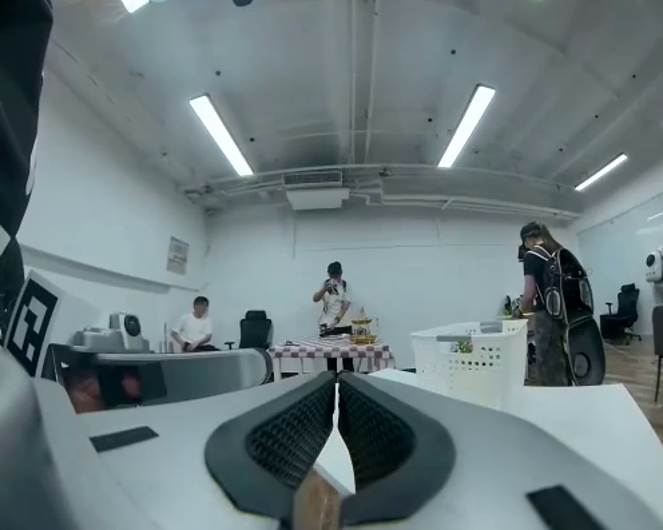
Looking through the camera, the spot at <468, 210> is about 11.1 feet away.
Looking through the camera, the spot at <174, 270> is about 8.8 feet away.
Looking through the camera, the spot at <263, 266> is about 11.0 feet away.
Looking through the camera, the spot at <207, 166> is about 8.9 feet away.
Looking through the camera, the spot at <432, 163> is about 10.7 feet away.
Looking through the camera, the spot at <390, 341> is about 9.8 feet away.
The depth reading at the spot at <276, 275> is 10.9 feet.
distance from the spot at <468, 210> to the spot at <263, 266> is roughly 13.0 feet
